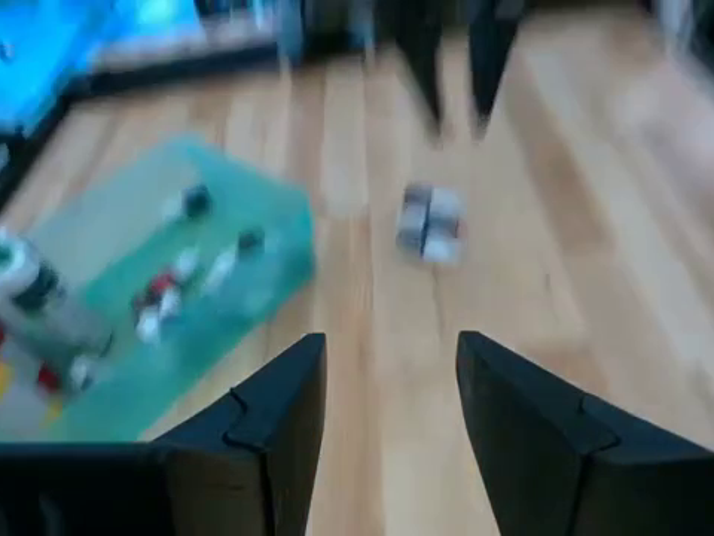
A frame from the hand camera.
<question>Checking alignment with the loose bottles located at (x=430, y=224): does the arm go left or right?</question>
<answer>right</answer>
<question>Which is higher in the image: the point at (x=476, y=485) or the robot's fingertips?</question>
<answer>the robot's fingertips</answer>
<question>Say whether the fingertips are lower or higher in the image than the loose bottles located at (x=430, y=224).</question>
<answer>lower</answer>
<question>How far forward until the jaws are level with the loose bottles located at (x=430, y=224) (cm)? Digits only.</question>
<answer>26.5</answer>
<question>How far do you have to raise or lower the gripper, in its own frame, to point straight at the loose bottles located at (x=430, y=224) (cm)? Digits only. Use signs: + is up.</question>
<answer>-3.6</answer>
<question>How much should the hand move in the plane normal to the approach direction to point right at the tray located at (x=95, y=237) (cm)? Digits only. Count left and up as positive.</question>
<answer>23.1, -5.7</answer>
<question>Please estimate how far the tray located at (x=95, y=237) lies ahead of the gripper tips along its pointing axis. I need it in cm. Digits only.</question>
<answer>30.1</answer>
